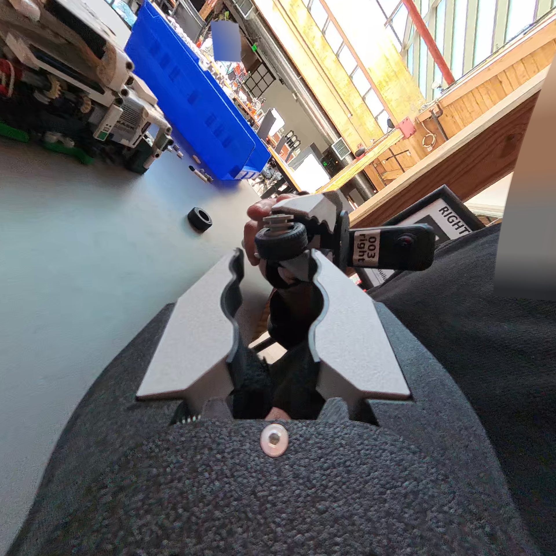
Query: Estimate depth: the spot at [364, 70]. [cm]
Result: 440.1 cm
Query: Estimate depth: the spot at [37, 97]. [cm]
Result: 15.1 cm
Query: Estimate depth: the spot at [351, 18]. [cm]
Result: 413.0 cm
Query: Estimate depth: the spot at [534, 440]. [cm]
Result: 13.3 cm
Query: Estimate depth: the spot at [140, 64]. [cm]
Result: 41.9 cm
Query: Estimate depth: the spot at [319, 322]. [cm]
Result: 8.5 cm
